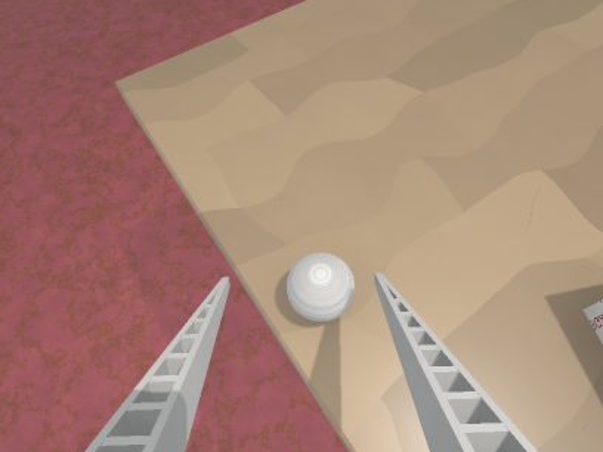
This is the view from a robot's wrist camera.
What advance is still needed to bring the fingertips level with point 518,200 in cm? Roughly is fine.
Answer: approximately 9 cm
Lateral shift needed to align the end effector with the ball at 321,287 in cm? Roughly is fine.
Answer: 1 cm to the right
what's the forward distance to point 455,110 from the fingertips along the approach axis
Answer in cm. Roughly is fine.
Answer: approximately 16 cm
